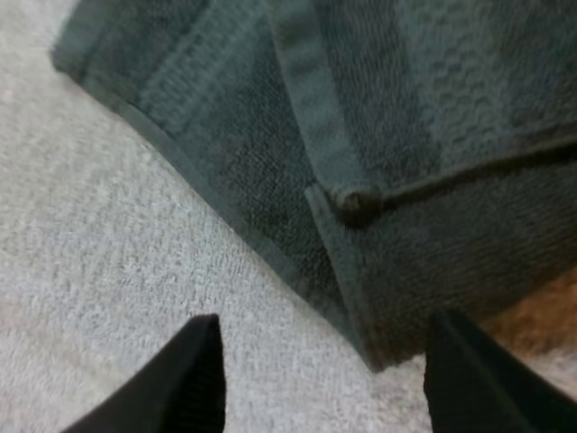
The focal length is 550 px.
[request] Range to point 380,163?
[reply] 20.5 centimetres.
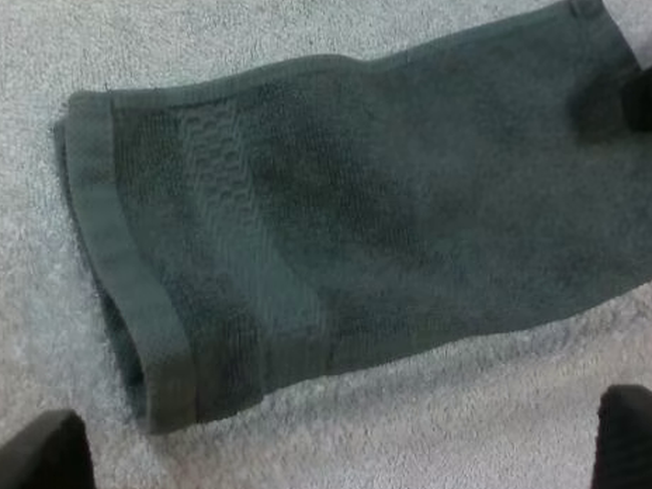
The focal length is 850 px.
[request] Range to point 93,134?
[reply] 33.4 centimetres.
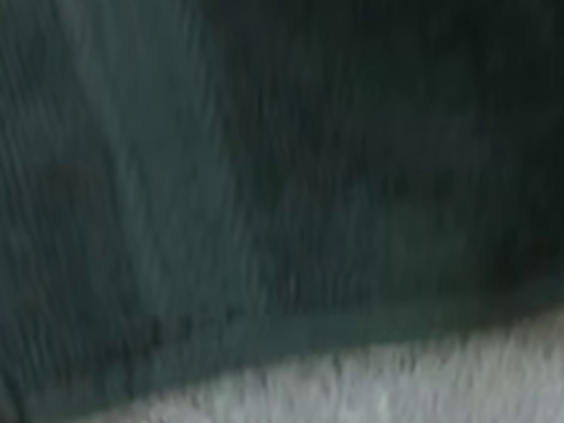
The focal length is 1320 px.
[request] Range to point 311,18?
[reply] 26.8 centimetres.
